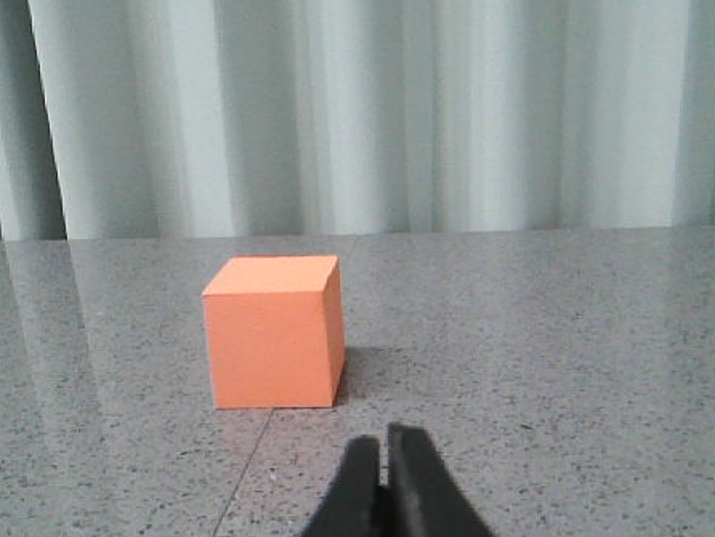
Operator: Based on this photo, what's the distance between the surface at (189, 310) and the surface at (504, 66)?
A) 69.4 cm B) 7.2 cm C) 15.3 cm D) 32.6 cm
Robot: D
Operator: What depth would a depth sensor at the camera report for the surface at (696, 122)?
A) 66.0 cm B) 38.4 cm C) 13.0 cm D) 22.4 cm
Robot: A
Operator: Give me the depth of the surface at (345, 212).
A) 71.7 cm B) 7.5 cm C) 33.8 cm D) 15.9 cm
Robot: A
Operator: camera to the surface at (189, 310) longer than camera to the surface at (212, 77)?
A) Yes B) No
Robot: B
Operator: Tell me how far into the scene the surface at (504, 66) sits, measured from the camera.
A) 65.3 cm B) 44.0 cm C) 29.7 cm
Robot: A
